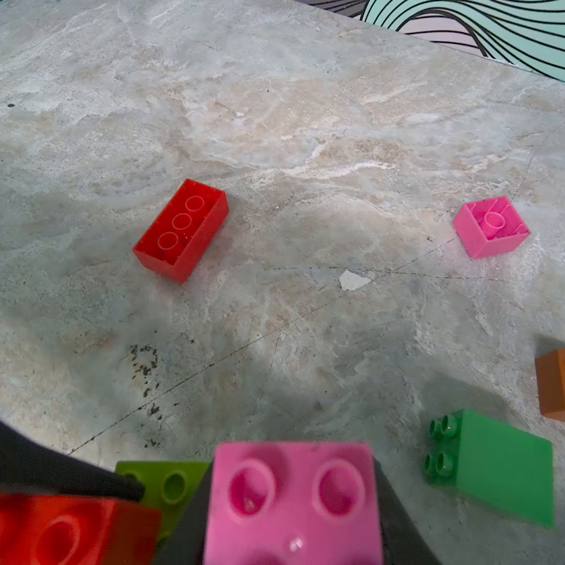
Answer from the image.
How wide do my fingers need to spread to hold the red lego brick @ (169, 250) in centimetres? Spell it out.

four centimetres

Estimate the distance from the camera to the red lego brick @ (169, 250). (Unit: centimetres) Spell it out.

twenty centimetres

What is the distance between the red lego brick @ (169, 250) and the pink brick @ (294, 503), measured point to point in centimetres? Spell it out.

seventeen centimetres

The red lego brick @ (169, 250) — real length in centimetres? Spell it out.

seven centimetres

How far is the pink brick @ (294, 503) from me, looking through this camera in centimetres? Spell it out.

six centimetres

